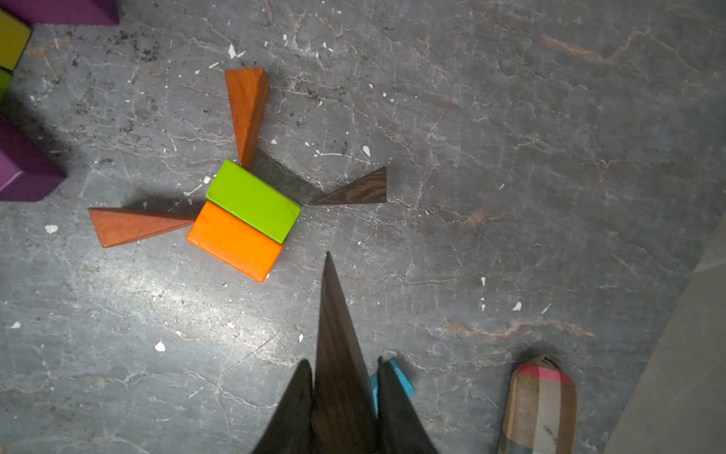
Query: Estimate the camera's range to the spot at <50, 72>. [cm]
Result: 17.7 centimetres
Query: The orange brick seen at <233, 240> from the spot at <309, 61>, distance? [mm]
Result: 143 millimetres
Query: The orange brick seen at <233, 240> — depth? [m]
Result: 0.178 metres
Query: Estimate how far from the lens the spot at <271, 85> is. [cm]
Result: 20.1 centimetres
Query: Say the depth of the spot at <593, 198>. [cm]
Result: 25.7 centimetres
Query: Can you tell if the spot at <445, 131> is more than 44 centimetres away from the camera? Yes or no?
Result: no
